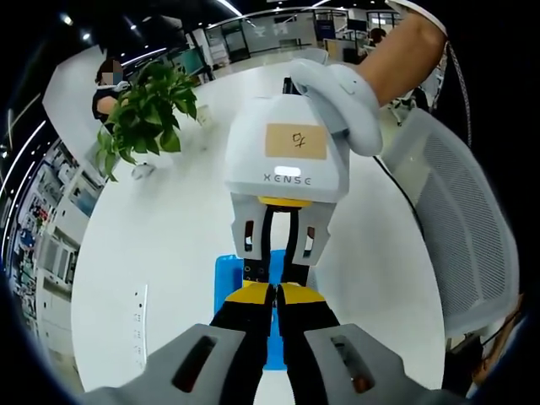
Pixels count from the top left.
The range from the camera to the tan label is seven centimetres.
